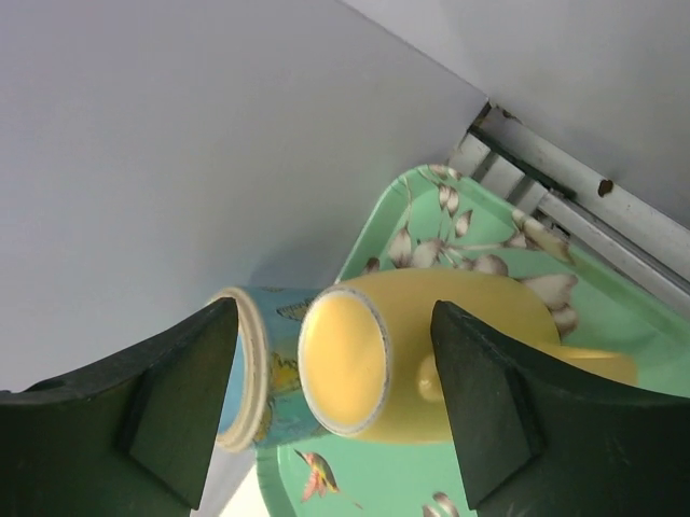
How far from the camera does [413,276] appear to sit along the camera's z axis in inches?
6.44

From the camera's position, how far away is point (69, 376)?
80 millimetres

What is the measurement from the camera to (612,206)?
211 millimetres

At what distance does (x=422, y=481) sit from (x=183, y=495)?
7.47 inches

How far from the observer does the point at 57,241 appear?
0.631 ft

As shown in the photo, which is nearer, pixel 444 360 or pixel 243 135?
pixel 444 360

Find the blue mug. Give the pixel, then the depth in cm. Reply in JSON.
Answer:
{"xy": [283, 372], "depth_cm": 18.4}

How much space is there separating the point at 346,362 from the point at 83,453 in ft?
0.30

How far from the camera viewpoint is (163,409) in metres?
0.09

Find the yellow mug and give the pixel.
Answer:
[474,312]

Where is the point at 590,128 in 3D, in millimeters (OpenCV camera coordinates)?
(114, -59, 193)

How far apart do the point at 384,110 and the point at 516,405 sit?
0.19m

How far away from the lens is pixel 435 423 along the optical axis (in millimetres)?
144

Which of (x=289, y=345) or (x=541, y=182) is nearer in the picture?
(x=289, y=345)

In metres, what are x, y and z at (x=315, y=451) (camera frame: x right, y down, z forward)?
(-0.021, 0.152, 0.330)

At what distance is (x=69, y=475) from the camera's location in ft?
0.20

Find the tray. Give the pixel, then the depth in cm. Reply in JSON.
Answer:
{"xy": [372, 474], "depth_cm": 28.1}

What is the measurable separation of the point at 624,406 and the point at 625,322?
0.15 meters

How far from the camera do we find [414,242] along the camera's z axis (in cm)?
27.1
